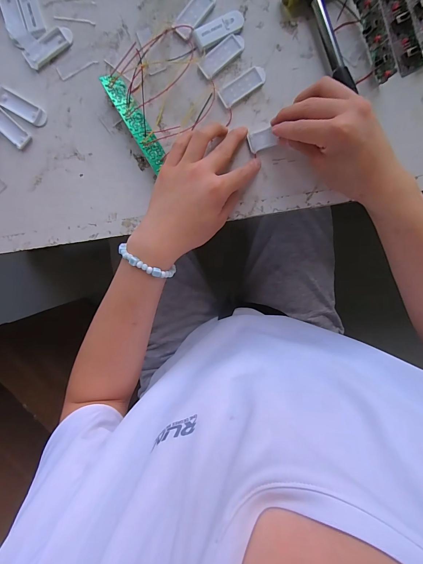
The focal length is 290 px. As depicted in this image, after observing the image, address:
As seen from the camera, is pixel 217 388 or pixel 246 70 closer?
pixel 217 388

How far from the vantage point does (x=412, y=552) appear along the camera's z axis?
0.139 meters

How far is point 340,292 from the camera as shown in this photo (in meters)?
0.773

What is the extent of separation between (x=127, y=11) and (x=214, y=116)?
0.148 meters

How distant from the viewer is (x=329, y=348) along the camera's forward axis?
341mm

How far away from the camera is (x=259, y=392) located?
10.39 inches

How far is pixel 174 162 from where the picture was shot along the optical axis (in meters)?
0.303

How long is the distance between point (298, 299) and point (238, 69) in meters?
0.341

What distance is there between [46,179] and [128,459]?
31.8 cm

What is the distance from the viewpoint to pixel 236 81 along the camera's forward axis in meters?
0.326

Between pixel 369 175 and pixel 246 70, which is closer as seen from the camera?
pixel 369 175

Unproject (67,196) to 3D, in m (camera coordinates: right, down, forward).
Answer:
(-0.174, -0.103, 0.345)

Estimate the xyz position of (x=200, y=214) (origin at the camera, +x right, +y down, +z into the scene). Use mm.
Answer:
(-11, -68, 288)

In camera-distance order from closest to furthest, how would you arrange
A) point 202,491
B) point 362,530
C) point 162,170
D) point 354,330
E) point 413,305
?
point 362,530, point 202,491, point 162,170, point 413,305, point 354,330

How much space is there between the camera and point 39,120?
333 mm

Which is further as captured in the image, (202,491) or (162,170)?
(162,170)

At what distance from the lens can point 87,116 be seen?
0.335 m

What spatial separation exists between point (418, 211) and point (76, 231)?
377mm

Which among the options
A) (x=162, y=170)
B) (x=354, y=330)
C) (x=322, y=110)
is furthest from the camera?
(x=354, y=330)

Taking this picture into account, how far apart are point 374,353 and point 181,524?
266mm

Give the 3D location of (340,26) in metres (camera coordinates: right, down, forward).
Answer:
(0.145, -0.289, 0.323)

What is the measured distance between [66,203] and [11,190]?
68mm

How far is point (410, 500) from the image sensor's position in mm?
159
